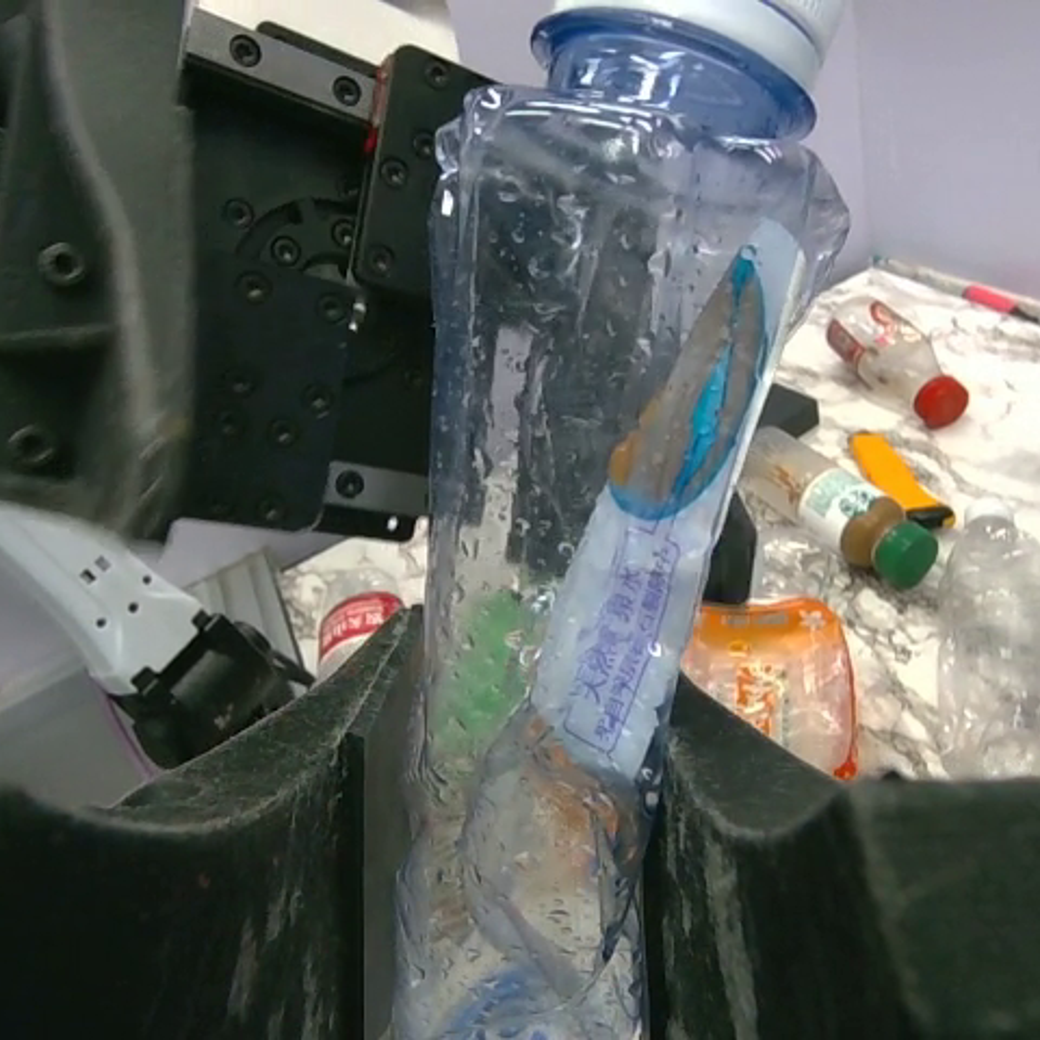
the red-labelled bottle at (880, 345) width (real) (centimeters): 6.1
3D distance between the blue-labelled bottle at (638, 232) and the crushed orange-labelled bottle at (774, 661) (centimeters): 44.0
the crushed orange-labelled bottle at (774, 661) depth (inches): 19.6
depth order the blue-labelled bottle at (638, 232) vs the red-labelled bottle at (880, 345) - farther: red-labelled bottle
